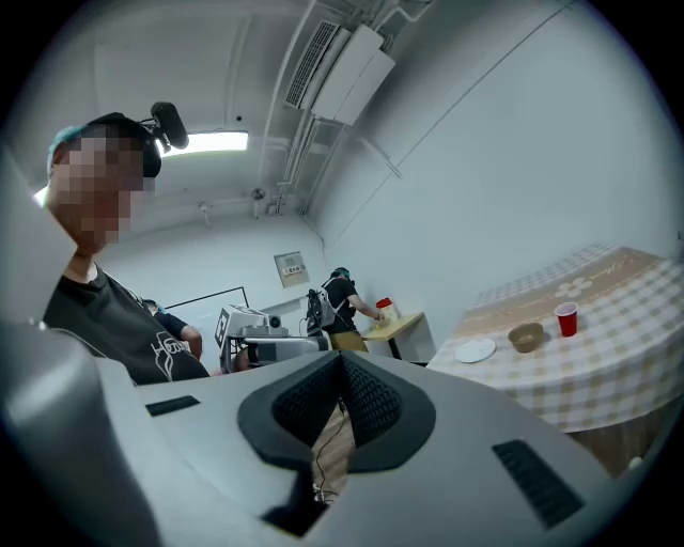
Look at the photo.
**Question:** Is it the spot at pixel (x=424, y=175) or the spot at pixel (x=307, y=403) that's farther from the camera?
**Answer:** The spot at pixel (x=424, y=175).

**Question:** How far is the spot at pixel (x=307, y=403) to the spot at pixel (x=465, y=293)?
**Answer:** 5.3 ft.

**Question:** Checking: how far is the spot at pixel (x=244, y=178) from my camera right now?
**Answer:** 6.6 ft.

